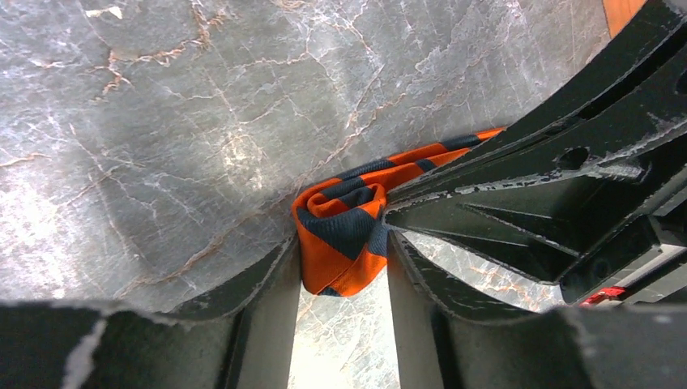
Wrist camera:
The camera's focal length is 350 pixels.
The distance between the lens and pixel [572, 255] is 13.6 cm.
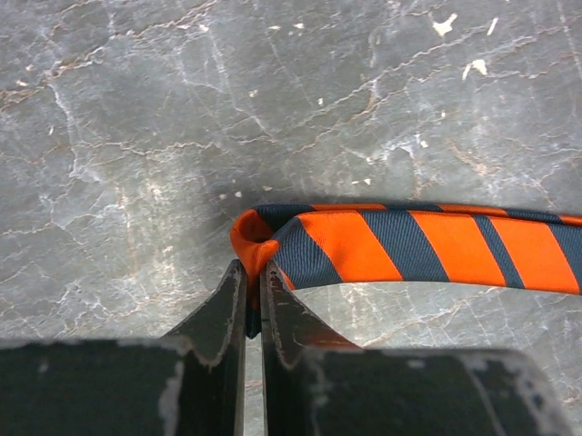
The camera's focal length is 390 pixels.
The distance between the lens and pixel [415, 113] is 18.4 cm.
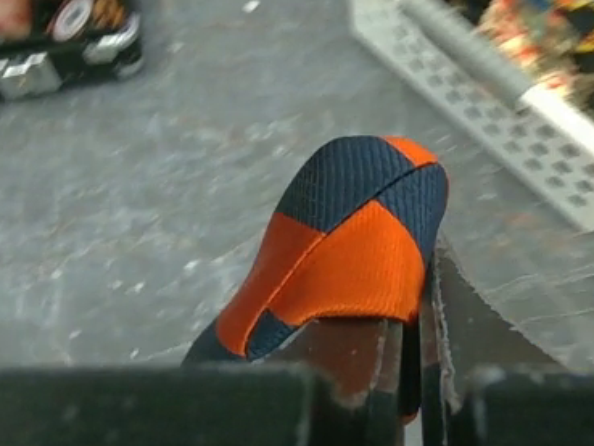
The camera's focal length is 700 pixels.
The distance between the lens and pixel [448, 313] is 9.5 cm.
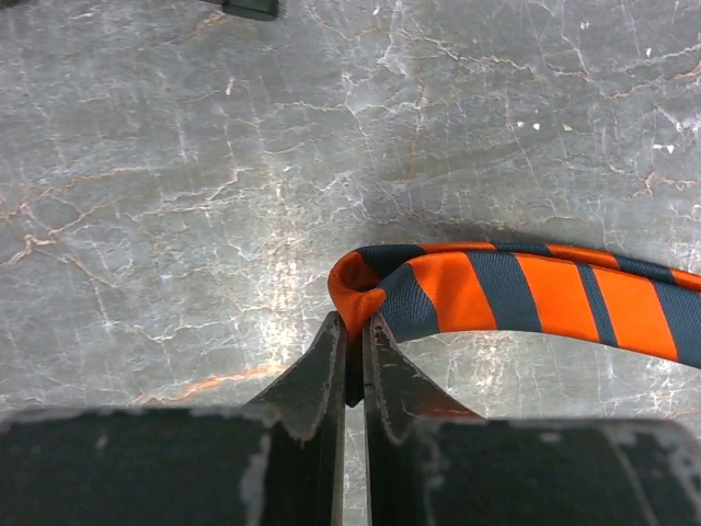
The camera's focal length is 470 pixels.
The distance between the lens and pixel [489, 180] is 21.1 cm.
